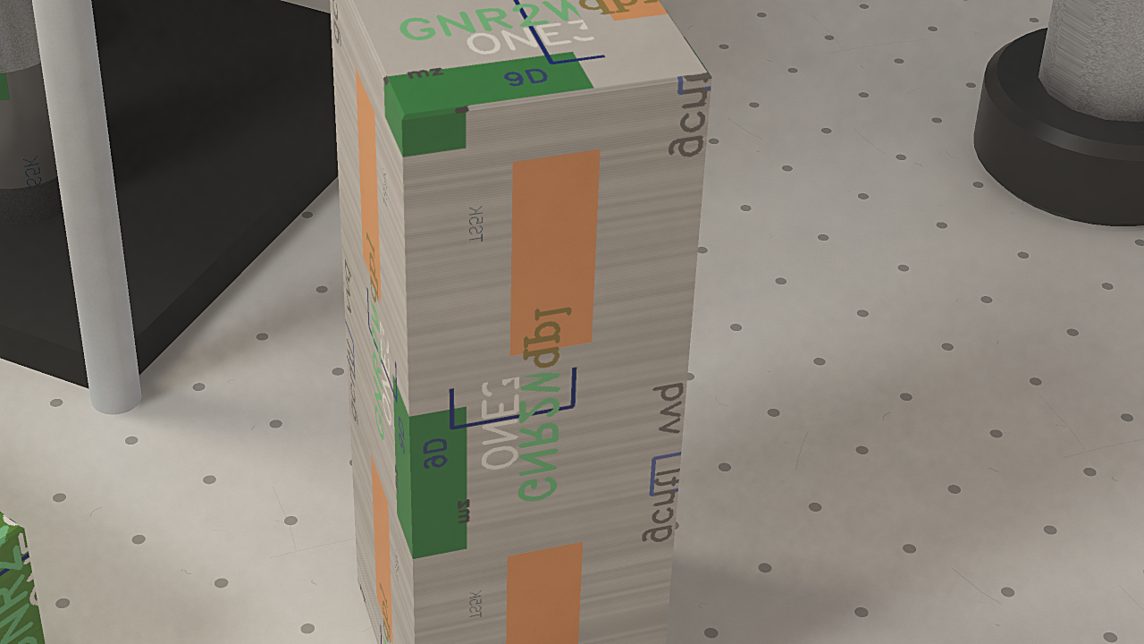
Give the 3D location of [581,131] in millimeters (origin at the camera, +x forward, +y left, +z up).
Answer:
(443, -2, 40)

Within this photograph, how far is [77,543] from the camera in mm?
616

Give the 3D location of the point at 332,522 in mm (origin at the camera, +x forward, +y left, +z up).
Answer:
(626, 72, -60)

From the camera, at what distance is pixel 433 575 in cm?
51.0

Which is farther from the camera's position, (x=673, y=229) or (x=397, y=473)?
(x=397, y=473)

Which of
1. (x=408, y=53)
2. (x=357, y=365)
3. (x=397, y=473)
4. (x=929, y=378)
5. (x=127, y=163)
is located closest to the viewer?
(x=408, y=53)

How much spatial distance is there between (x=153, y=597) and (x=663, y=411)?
0.599 ft

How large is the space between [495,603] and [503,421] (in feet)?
0.195

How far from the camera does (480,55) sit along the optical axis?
0.447m

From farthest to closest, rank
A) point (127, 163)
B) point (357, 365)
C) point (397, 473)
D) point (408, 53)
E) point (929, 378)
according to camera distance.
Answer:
point (127, 163) → point (929, 378) → point (357, 365) → point (397, 473) → point (408, 53)

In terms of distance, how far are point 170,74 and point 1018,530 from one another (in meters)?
0.365

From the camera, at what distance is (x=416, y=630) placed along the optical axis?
0.520 meters

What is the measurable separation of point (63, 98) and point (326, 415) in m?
0.135

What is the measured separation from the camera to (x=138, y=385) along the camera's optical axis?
664 millimetres

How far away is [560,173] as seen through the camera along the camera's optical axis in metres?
0.448

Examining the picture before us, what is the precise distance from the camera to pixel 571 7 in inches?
18.28

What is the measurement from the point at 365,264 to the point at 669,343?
0.248 ft

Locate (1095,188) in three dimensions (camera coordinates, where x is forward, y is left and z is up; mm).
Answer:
(747, -186, 48)

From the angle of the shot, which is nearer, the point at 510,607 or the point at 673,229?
the point at 673,229

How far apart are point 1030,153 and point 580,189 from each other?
344mm

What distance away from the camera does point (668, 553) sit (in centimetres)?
53.0

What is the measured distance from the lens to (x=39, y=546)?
61.5cm

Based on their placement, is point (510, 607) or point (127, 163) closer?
point (510, 607)
